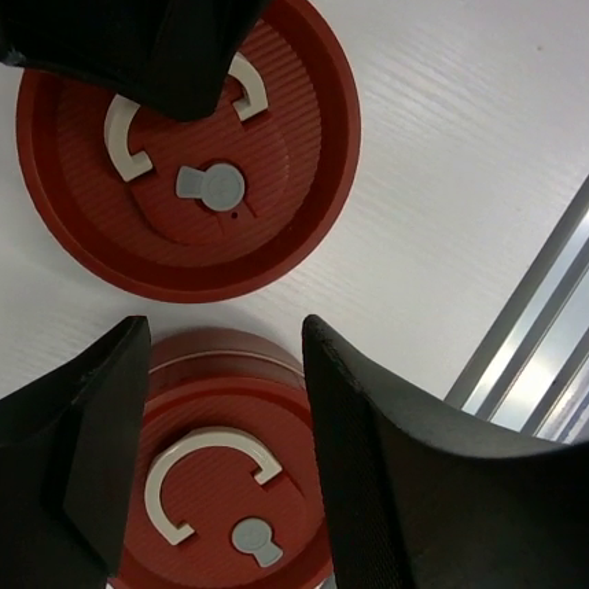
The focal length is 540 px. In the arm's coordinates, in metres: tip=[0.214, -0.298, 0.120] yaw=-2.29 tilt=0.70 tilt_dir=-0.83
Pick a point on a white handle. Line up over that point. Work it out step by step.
White handle: pixel (203, 438)
Where the gripper would land: (212, 293)
Gap right in the picture ≈ -0.003 m
Gap up in the picture ≈ -0.059 m
Picture right, in the arm's axes = (cos(yaw), sin(yaw)) = (cos(-2.29), sin(-2.29)) = (-0.659, -0.752)
Picture up, in the arm's axes = (-sin(yaw), cos(yaw)) = (0.752, -0.659)
Move = gap right × picture right + gap up × picture up = -0.003 × (-0.659, -0.752) + (-0.059) × (0.752, -0.659) = (-0.042, 0.041) m
Goal = tip + move = (0.214, -0.298) + (-0.042, 0.041) = (0.172, -0.257) m
Length of the move = √((-0.042)² + 0.041²) = 0.059 m
Lined up already (within 0.02 m)? 0.059 ≥ 0.02, so no
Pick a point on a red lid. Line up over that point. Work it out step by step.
Red lid: pixel (225, 507)
Where the gripper would land: (212, 293)
Gap right in the picture ≈ 0.005 m
Gap up in the picture ≈ -0.091 m
Picture right, in the arm's axes = (cos(yaw), sin(yaw)) = (cos(-2.29), sin(-2.29)) = (-0.659, -0.752)
Picture up, in the arm's axes = (-sin(yaw), cos(yaw)) = (0.752, -0.659)
Move = gap right × picture right + gap up × picture up = 0.005 × (-0.659, -0.752) + (-0.091) × (0.752, -0.659) = (-0.072, 0.056) m
Goal = tip + move = (0.214, -0.298) + (-0.072, 0.056) = (0.142, -0.242) m
Length of the move = √((-0.072)² + 0.056²) = 0.091 m
Lined up already (within 0.02 m)? 0.091 ≥ 0.02, so no
